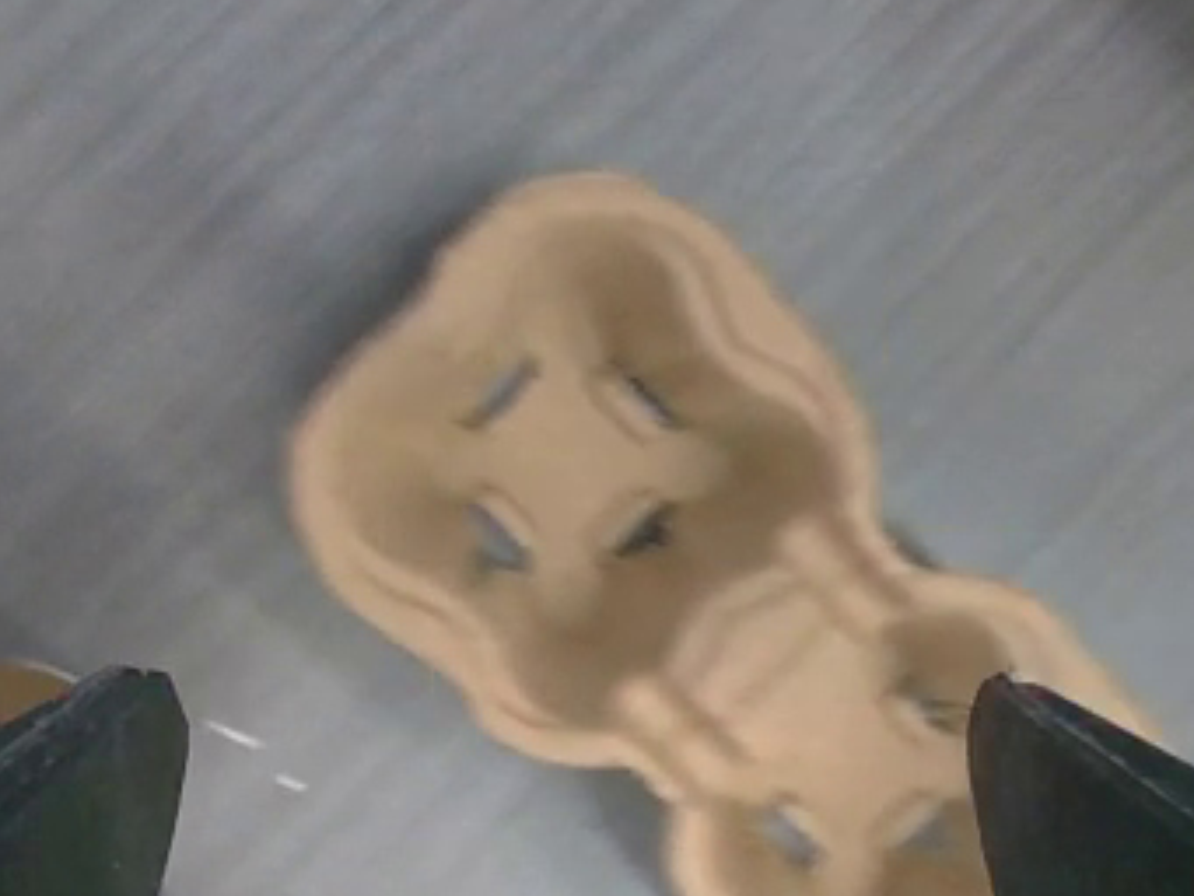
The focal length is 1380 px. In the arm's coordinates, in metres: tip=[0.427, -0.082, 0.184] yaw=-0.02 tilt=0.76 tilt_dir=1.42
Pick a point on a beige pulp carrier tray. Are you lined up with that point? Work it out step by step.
Beige pulp carrier tray: at (582, 477)
Where the gripper would land if lowered straight down: (487, 527)
Offset right in the image ≈ 0.022 m
Offset up in the image ≈ 0.010 m
Image right, in the arm's axes = (cos(yaw), sin(yaw)) = (cos(-0.02), sin(-0.02)) = (1.000, -0.020)
Image up, in the arm's axes = (-sin(yaw), cos(yaw)) = (0.020, 1.000)
Move = offset right · image right + offset up · image up = 0.022 · (1.000, -0.020) + 0.010 · (0.020, 1.000) = (0.022, 0.010) m
New position = tip + move = (0.427, -0.082) + (0.022, 0.010) = (0.449, -0.072) m
Length of the move = √(0.022² + 0.010²) = 0.024 m
Lined up (within 0.02 m)? 0.024 ≥ 0.02, so no
